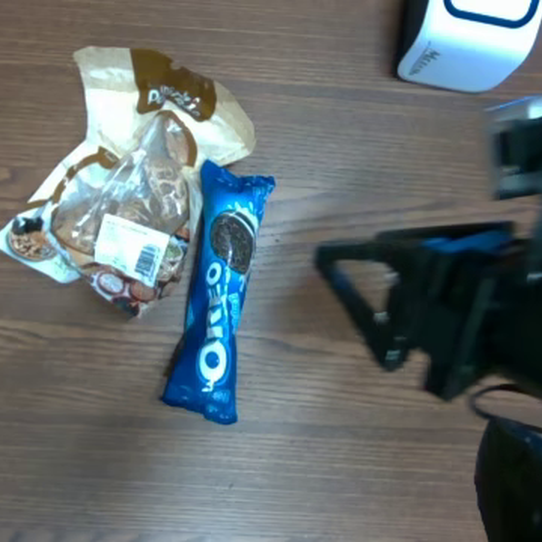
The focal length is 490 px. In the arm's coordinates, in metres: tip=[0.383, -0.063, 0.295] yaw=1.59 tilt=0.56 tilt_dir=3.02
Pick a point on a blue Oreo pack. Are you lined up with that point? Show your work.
Blue Oreo pack: at (202, 383)
Going straight down, the gripper lands at: (177, 348)
Gap right in the picture ≈ 0.019 m
Gap up in the picture ≈ -0.022 m
Picture right, in the arm's axes = (cos(yaw), sin(yaw)) = (cos(1.59), sin(1.59)) = (-0.019, 1.000)
Picture up, in the arm's axes = (-sin(yaw), cos(yaw)) = (-1.000, -0.019)
Move = gap right × picture right + gap up × picture up = 0.019 × (-0.019, 1.000) + (-0.022) × (-1.000, -0.019) = (0.022, 0.019) m
Target = tip + move = (0.383, -0.063) + (0.022, 0.019) = (0.405, -0.044) m
Length of the move = √(0.022² + 0.019²) = 0.029 m
Lined up (within 0.02 m)? 0.029 ≥ 0.02, so no
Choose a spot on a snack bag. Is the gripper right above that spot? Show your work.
Snack bag: at (139, 88)
Going straight down, the gripper lands at: (177, 348)
Gap right in the picture ≈ -0.034 m
Gap up in the picture ≈ 0.202 m
Picture right, in the arm's axes = (cos(yaw), sin(yaw)) = (cos(1.59), sin(1.59)) = (-0.019, 1.000)
Picture up, in the arm's axes = (-sin(yaw), cos(yaw)) = (-1.000, -0.019)
Move = gap right × picture right + gap up × picture up = -0.034 × (-0.019, 1.000) + 0.202 × (-1.000, -0.019) = (-0.201, -0.038) m
Target = tip + move = (0.383, -0.063) + (-0.201, -0.038) = (0.182, -0.101) m
Length of the move = √((-0.201)² + (-0.038)²) = 0.205 m
Lined up (within 0.02 m)? 0.205 ≥ 0.02, so no
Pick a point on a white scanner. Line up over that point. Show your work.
White scanner: at (467, 44)
Going straight down, the gripper lands at: (177, 348)
Gap right in the picture ≈ 0.216 m
Gap up in the picture ≈ 0.237 m
Picture right, in the arm's axes = (cos(yaw), sin(yaw)) = (cos(1.59), sin(1.59)) = (-0.019, 1.000)
Picture up, in the arm's axes = (-sin(yaw), cos(yaw)) = (-1.000, -0.019)
Move = gap right × picture right + gap up × picture up = 0.216 × (-0.019, 1.000) + 0.237 × (-1.000, -0.019) = (-0.241, 0.211) m
Target = tip + move = (0.383, -0.063) + (-0.241, 0.211) = (0.142, 0.148) m
Length of the move = √((-0.241)² + 0.211²) = 0.320 m
Lined up already (within 0.02 m)? 0.320 ≥ 0.02, so no
